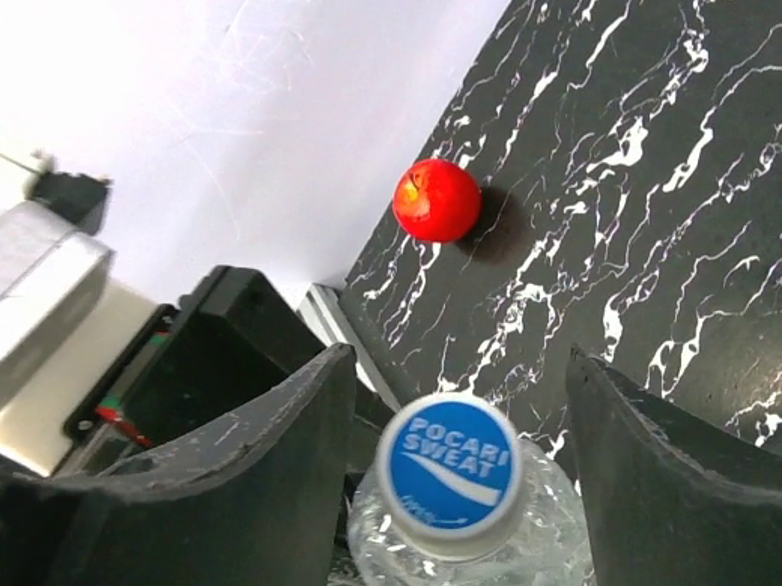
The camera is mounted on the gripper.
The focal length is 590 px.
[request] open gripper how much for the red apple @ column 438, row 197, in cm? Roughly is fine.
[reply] Probably around 8 centimetres.
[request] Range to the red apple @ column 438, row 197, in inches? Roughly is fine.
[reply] 20 inches, roughly.
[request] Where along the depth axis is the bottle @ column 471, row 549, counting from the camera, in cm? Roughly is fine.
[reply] It's roughly 12 centimetres from the lens.
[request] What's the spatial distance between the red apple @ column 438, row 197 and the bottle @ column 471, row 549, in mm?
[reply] Around 423 millimetres, point to point.
